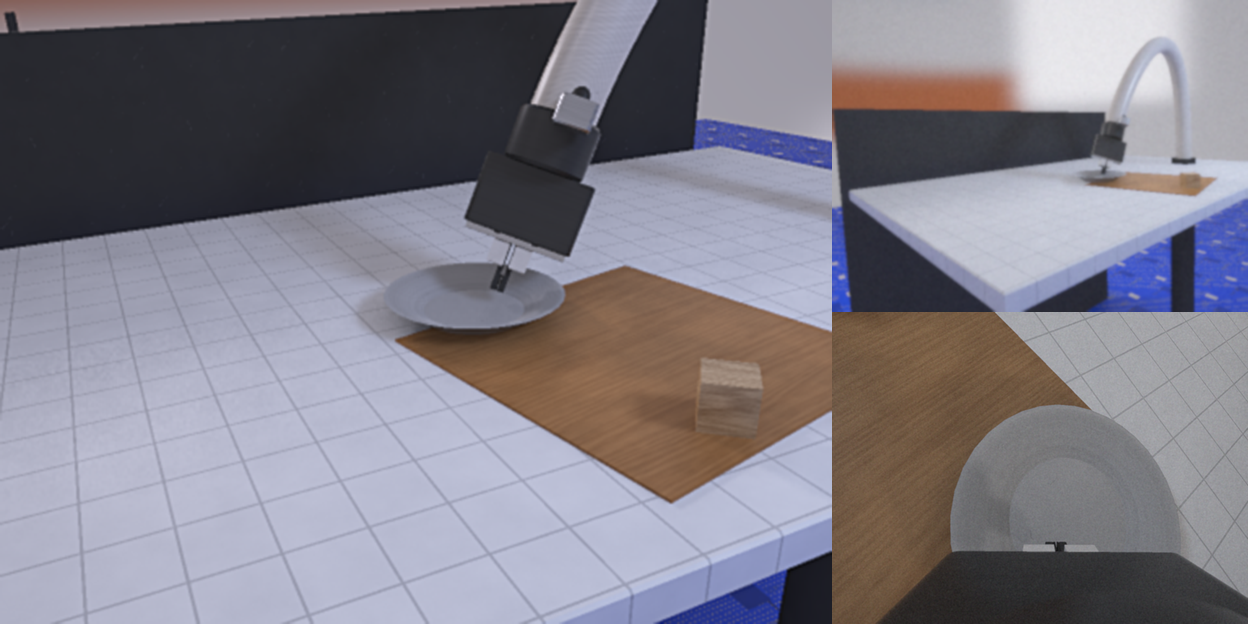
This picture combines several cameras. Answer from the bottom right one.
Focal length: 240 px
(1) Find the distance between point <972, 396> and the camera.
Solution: 16.6 centimeters.
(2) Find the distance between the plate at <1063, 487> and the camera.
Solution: 16.5 centimeters.
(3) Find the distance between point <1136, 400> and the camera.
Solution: 22.2 centimeters.
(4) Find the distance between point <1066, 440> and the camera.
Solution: 17.0 centimeters.
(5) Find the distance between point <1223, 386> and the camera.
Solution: 27.5 centimeters.
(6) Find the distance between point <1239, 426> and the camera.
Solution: 26.4 centimeters.
